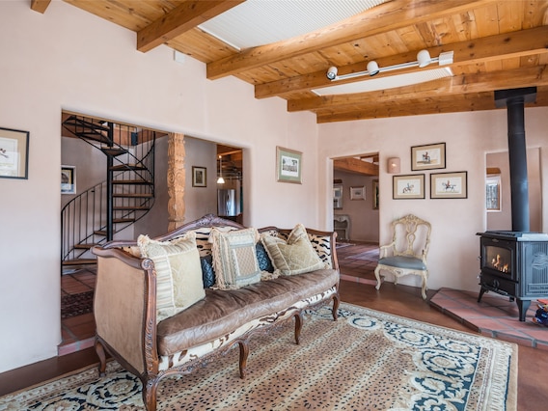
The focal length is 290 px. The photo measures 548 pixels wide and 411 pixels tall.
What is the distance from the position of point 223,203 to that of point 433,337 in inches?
358

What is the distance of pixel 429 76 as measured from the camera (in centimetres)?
336

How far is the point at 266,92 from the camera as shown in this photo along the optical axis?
3885 mm

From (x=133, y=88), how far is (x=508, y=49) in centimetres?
333

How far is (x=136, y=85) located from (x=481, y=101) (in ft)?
13.8

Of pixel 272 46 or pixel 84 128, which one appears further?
pixel 84 128

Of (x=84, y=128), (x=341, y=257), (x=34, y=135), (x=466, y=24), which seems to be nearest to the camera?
(x=34, y=135)

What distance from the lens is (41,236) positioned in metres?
2.17

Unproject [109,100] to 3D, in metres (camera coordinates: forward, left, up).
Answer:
(2.50, 1.44, 0.92)

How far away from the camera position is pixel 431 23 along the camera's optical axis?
2.54 metres

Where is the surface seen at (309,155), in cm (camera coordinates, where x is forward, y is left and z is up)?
(507, -60, 85)

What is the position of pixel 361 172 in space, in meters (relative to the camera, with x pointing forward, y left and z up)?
(8.22, -2.40, 0.92)

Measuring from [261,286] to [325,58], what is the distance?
2.48m

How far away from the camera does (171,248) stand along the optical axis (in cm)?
202

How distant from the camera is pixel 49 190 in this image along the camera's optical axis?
2.20 m

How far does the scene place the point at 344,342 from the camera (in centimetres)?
260

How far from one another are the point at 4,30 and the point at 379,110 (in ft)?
14.4

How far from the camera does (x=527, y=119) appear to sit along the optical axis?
382 cm

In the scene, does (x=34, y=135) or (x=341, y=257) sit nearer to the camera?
(x=34, y=135)

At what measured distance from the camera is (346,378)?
2.05 meters

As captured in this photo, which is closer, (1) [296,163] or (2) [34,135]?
(2) [34,135]

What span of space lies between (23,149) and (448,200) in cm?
481

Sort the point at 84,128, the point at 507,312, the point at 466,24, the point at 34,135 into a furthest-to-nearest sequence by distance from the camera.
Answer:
the point at 84,128 > the point at 507,312 > the point at 466,24 > the point at 34,135
